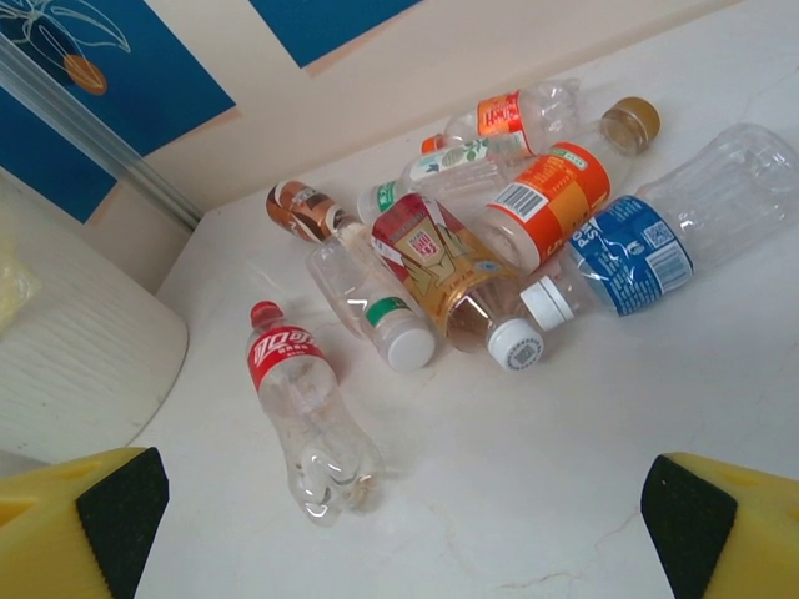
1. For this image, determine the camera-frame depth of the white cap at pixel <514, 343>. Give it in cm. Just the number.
29.1
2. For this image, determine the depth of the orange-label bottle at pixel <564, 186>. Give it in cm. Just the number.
33.6
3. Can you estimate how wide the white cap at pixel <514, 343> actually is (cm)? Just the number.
3.2
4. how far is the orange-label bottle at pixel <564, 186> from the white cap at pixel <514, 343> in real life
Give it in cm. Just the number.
12.2
